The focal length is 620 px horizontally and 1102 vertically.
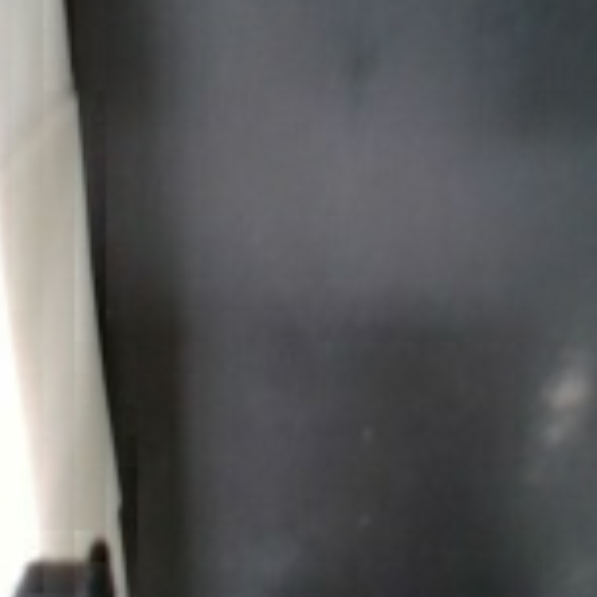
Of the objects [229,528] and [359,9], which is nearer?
[359,9]

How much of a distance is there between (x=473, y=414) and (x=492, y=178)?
0.03 metres

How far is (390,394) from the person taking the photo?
5.12 inches

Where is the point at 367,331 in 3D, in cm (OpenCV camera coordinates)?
(1.4, 0.4, 12.7)

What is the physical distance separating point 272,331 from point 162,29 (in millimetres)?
40

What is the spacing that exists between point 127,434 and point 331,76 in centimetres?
6.5

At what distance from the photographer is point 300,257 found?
0.12m

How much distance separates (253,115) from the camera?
117 millimetres

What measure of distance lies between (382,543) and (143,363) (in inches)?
2.26

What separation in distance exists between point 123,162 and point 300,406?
1.79 inches

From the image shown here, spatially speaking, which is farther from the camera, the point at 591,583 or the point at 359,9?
the point at 591,583

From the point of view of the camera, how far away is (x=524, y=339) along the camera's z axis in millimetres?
124

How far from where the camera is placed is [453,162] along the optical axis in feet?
0.38

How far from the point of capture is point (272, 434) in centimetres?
13.6

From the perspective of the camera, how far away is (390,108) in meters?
0.11

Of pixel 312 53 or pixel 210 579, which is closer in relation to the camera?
pixel 312 53

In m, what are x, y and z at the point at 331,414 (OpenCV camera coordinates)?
(0.007, 0.014, 0.133)

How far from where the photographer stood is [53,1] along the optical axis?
0.11 meters

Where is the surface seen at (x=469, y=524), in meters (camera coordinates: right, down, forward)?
(0.038, 0.028, 0.137)

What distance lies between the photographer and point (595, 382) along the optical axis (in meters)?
0.12

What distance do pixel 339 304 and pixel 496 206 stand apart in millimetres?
33
